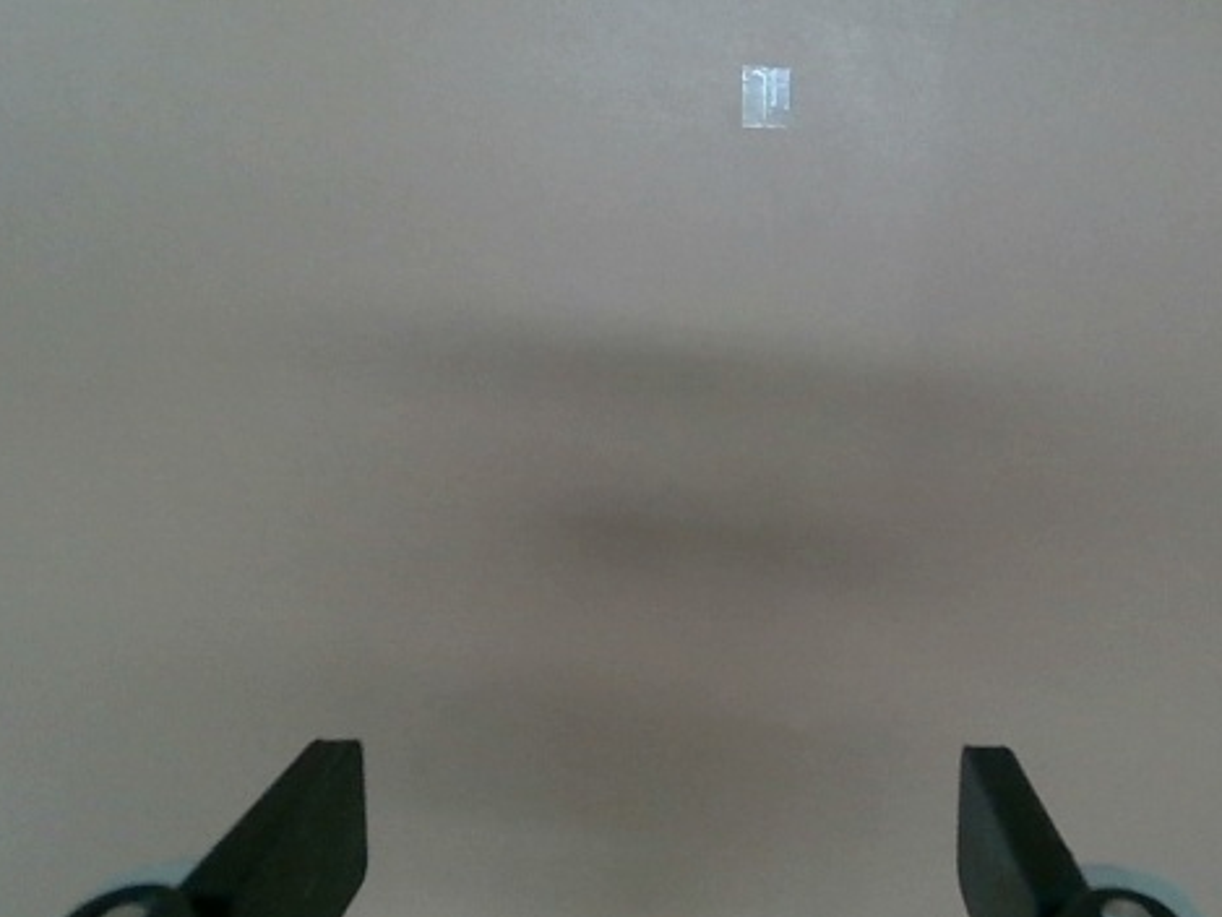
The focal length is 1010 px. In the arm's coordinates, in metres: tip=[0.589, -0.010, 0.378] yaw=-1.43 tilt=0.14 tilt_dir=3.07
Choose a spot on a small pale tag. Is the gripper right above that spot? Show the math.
Small pale tag: at (772, 95)
Spot straight below the gripper: (732, 335)
Gap right in the image ≈ 0.023 m
Gap up in the image ≈ 0.124 m
Image right, in the arm's axes = (cos(yaw), sin(yaw)) = (cos(-1.43), sin(-1.43)) = (0.140, -0.990)
Image up, in the arm's axes = (-sin(yaw), cos(yaw)) = (0.990, 0.140)
Move = gap right × image right + gap up × image up = 0.023 × (0.140, -0.990) + 0.124 × (0.990, 0.140) = (0.126, -0.005) m
New position = tip + move = (0.589, -0.010) + (0.126, -0.005) = (0.715, -0.015) m
Distance to move = √(0.126² + (-0.005)²) = 0.126 m
Lined up (within 0.02 m)? 0.126 ≥ 0.02, so no
